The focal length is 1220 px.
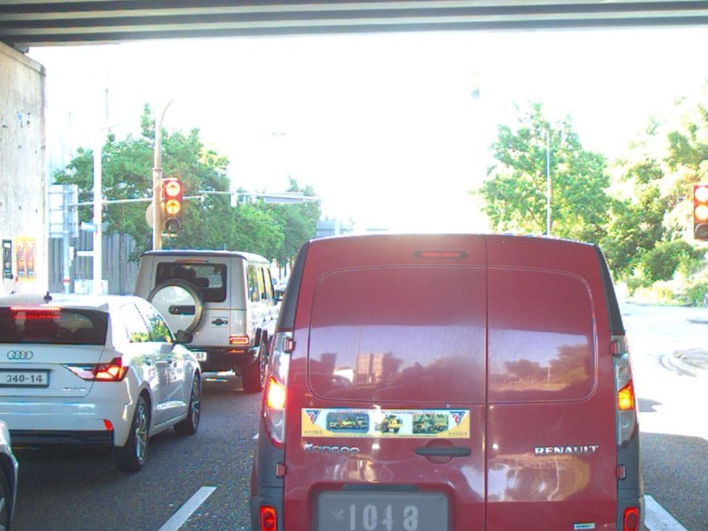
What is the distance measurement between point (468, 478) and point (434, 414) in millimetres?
286

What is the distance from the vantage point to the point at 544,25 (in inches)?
737

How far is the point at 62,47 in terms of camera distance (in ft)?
66.3

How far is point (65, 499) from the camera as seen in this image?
29.3 ft

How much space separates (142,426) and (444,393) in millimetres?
5681

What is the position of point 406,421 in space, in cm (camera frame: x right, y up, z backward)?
(22, -62, -508)

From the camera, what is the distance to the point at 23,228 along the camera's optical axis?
19.4 m

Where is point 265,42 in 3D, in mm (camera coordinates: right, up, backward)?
(-1399, 3391, -19709)

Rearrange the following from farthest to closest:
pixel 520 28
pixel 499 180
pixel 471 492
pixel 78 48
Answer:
1. pixel 499 180
2. pixel 78 48
3. pixel 520 28
4. pixel 471 492

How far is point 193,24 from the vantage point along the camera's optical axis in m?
18.6

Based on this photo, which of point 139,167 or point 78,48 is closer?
point 78,48

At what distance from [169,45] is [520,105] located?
57.2 m

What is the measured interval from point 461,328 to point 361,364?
1.45 ft

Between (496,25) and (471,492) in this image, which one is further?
(496,25)

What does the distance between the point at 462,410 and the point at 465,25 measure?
14.6 m

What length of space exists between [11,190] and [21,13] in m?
2.54

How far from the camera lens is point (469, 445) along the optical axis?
500cm

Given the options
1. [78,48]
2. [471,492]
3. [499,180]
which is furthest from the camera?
[499,180]

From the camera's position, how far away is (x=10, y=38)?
20.4m

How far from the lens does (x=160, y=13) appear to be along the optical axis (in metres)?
17.8

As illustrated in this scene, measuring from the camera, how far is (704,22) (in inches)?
718

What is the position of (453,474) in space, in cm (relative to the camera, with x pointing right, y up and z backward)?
(41, -82, -500)
